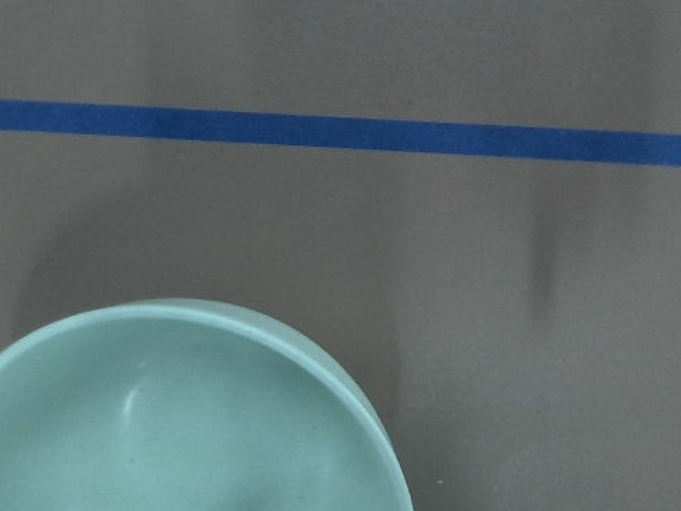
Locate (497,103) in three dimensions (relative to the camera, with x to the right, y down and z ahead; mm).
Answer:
(49, -48, 198)

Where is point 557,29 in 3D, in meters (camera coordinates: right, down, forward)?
(0.066, -0.069, 0.191)

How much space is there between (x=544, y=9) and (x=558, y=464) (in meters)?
0.152

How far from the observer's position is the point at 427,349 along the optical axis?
0.715 ft

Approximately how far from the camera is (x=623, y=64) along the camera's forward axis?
0.191 m

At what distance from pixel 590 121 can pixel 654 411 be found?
0.332 ft

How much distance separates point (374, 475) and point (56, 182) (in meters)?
0.140

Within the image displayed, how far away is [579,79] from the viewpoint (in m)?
0.194

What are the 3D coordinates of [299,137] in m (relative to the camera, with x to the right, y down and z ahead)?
(-0.013, -0.038, 0.206)

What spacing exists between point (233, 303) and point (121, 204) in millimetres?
50

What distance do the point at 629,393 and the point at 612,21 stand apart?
4.80 inches

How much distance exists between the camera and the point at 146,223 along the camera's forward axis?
0.217 m

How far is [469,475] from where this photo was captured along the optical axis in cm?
22.7

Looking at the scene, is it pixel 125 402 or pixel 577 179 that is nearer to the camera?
pixel 577 179

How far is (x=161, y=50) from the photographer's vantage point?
204 millimetres

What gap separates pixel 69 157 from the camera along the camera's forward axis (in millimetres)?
214

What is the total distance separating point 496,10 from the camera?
19.1 cm

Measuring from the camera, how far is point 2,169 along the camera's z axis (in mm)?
217

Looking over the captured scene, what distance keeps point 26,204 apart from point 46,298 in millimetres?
33
